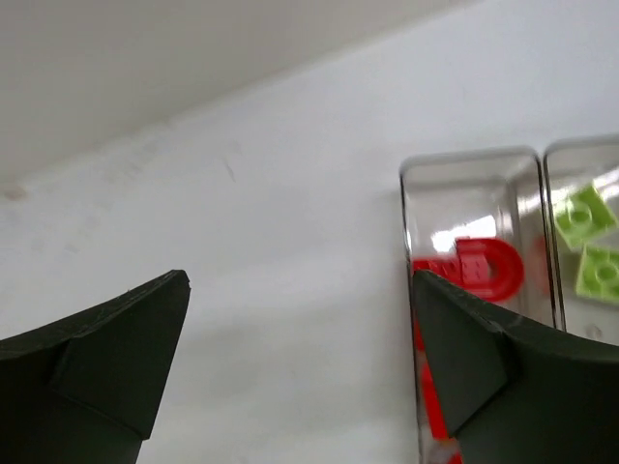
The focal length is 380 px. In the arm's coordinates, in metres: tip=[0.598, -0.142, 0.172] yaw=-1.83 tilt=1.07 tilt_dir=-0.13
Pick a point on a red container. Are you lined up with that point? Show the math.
Red container: pixel (469, 169)
Spot straight below the gripper: (351, 289)
Gap right in the picture ≈ 0.091 m
Gap up in the picture ≈ 0.085 m
Picture right, in the arm's axes = (cos(yaw), sin(yaw)) = (cos(-1.83), sin(-1.83)) = (-0.256, -0.967)
Picture up, in the arm's axes = (-sin(yaw), cos(yaw)) = (0.967, -0.256)
Move = gap right × picture right + gap up × picture up = 0.091 × (-0.256, -0.967) + 0.085 × (0.967, -0.256) = (0.059, -0.110) m
Goal = tip + move = (0.598, -0.142) + (0.059, -0.110) = (0.657, -0.252) m
Distance to move = √(0.059² + (-0.110)²) = 0.125 m
Lined up (within 0.02 m)? 0.125 ≥ 0.02, so no
